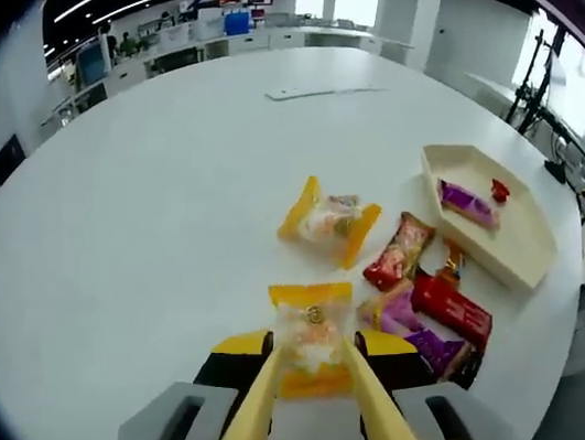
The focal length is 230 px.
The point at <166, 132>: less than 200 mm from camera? No.
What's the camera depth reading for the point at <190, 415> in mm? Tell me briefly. Approximately 45 mm.
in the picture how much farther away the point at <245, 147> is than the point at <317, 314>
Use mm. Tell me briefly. Estimated 148 mm.
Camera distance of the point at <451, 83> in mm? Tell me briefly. Roughly 3199 mm from the viewpoint.
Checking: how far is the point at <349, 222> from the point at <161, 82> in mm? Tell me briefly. I'd say 766 mm.
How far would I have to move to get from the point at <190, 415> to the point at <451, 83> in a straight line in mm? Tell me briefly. ~5218 mm
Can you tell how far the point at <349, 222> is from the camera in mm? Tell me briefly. The point at <349, 222> sits about 155 mm away.
